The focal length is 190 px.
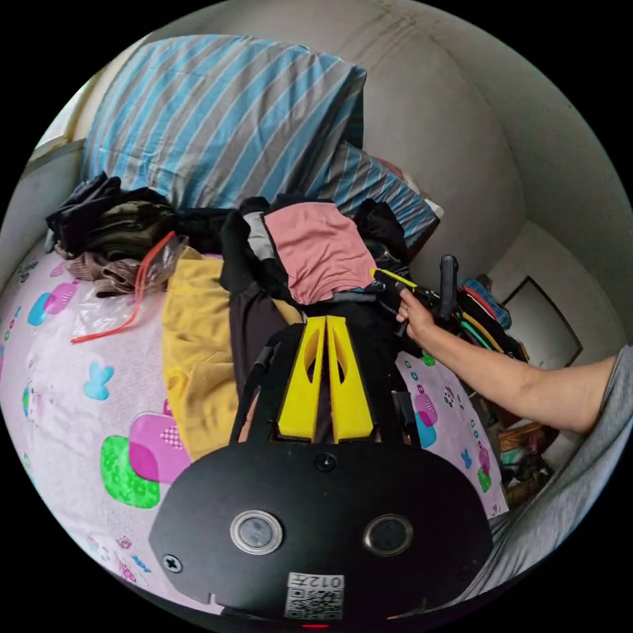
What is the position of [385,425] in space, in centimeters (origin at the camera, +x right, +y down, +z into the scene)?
(2.6, 4.1, 6.0)

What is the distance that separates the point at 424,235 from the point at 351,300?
1319 millimetres

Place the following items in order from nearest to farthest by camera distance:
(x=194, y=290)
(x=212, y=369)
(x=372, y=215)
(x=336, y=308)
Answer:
1. (x=212, y=369)
2. (x=194, y=290)
3. (x=336, y=308)
4. (x=372, y=215)

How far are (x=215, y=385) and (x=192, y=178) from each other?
0.81 meters

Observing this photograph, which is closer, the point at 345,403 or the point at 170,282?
the point at 345,403

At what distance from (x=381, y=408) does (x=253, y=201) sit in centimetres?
83.1

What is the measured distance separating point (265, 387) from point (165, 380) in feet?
1.16

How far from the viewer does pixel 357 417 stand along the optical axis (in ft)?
0.21

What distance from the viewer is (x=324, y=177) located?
0.78 m

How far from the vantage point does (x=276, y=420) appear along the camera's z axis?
63 mm

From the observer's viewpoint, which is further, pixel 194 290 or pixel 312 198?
pixel 312 198

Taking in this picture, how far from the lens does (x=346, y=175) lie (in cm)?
81.3

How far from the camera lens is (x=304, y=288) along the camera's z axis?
1.937ft

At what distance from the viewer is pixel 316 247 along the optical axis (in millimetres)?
647

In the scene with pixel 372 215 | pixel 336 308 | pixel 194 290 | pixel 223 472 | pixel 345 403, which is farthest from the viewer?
pixel 372 215

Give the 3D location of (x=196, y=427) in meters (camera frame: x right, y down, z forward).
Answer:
(-0.197, 0.178, 0.233)

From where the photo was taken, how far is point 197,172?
537 millimetres

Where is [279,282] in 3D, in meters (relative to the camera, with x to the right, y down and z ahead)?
(-0.118, -0.106, 0.575)

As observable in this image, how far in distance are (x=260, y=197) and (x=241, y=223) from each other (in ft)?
0.75

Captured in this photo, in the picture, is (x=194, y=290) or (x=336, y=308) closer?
(x=194, y=290)

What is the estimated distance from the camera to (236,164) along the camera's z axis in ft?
1.89

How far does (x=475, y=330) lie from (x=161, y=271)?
7.872 ft

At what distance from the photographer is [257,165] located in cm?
60.7
